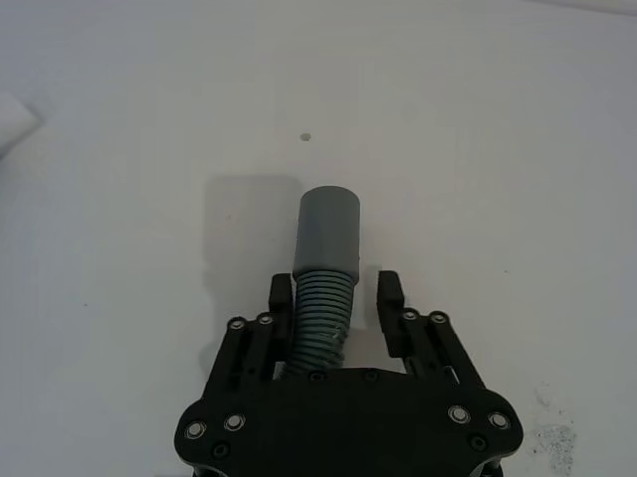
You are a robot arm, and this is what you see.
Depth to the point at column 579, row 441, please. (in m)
approx. 0.152 m
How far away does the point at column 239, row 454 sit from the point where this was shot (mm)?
approx. 94 mm
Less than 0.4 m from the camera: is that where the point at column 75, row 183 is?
yes
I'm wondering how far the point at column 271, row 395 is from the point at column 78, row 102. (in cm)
approx. 19.8 cm
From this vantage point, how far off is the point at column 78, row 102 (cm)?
approx. 21.3 cm
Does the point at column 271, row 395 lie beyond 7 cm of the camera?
yes
